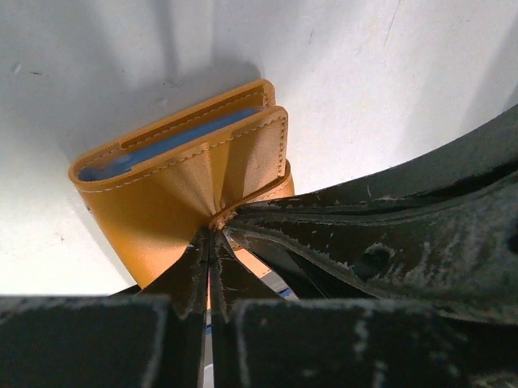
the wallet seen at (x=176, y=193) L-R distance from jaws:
11mm left
